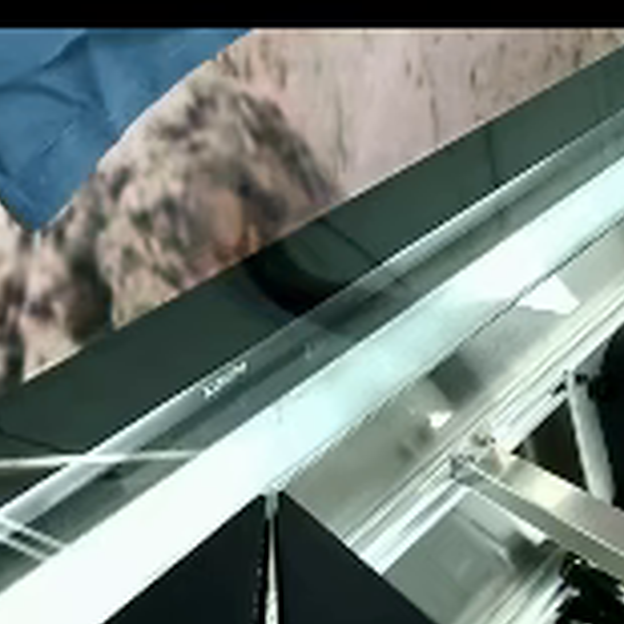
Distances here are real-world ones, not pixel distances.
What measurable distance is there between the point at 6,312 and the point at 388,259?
233mm

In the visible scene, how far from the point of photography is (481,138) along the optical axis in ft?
1.990

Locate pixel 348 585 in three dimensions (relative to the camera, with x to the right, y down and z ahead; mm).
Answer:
(5, 40, 139)

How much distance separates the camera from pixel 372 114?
535mm

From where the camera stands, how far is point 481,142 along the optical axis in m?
0.607

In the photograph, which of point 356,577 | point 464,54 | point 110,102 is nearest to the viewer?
point 356,577

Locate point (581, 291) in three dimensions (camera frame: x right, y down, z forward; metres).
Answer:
(0.185, -0.013, 0.676)

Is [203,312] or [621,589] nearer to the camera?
[203,312]

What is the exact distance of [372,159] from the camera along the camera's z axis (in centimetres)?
54.0

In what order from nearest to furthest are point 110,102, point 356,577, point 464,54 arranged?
point 356,577 < point 110,102 < point 464,54

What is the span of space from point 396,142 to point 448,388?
0.478ft

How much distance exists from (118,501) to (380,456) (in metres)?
0.166

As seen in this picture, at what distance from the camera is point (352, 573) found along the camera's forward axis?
0.147 meters

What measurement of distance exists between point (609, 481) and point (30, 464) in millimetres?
423

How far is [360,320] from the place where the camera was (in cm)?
53.1

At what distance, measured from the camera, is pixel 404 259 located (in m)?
0.565

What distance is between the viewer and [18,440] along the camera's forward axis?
15.94 inches

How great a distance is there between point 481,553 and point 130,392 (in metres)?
0.271

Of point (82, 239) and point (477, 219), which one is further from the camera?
point (477, 219)

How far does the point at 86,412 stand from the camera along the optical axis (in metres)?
0.426

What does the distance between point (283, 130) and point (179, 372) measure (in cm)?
13.4

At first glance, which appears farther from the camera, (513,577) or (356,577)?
(513,577)

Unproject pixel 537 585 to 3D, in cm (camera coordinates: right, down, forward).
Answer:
(14.9, 18.1, 63.6)
